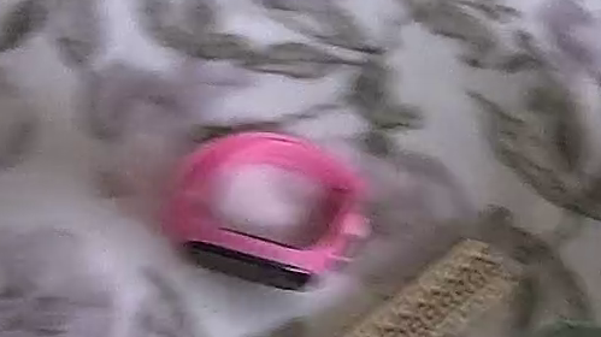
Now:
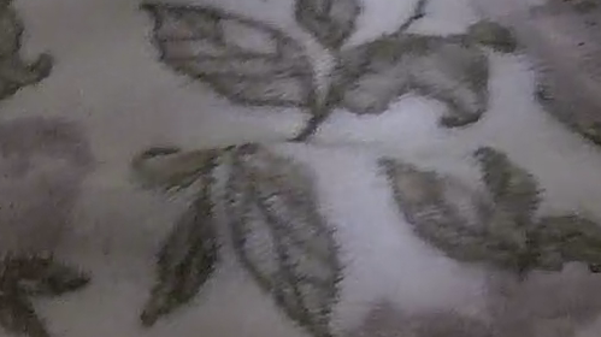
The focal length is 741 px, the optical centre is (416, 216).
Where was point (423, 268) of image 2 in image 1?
[144, 47]
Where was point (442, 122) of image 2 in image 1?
out of view
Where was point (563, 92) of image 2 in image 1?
out of view
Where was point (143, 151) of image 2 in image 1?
out of view
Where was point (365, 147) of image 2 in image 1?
out of view
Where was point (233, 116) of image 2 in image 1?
out of view
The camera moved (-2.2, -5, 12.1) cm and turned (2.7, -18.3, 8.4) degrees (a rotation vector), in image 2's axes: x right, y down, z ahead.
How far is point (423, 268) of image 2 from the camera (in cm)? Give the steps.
Same point in image 1: (144, 47)
Lens distortion: too large to triangulate
Depth by eye ≈ 15.0 cm
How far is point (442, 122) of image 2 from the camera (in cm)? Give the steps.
Same point in image 1: out of view, so can't triangulate
Depth by eye ≈ 16.5 cm
